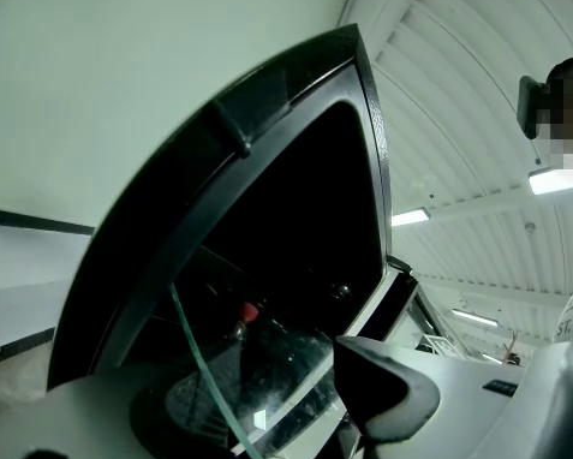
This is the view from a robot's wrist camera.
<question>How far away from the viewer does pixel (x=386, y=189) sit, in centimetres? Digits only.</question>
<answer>16.4</answer>
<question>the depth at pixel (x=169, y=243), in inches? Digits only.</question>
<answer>2.5</answer>
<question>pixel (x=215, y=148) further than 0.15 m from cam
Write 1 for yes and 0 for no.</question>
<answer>0</answer>
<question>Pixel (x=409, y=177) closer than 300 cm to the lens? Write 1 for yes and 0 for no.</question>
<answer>1</answer>
